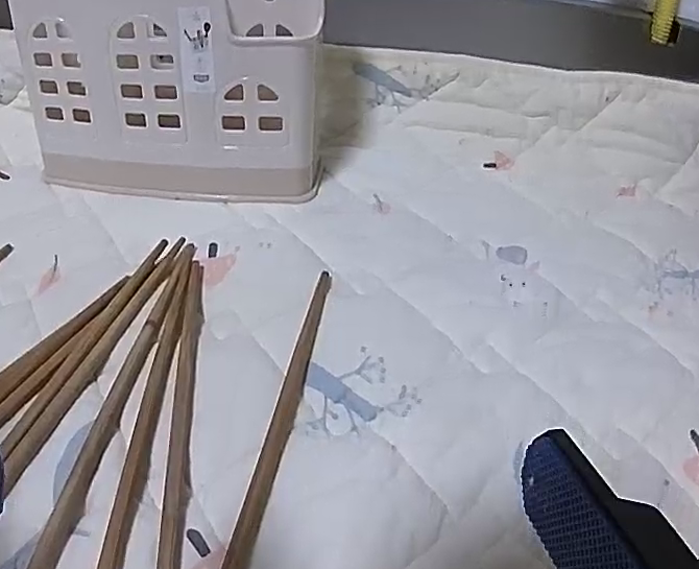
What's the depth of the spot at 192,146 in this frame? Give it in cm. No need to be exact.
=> 38
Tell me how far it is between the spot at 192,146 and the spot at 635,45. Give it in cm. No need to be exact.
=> 34
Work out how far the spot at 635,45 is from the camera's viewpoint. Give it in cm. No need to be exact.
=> 44
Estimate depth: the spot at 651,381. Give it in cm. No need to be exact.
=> 29
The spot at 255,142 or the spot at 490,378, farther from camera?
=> spot at 255,142
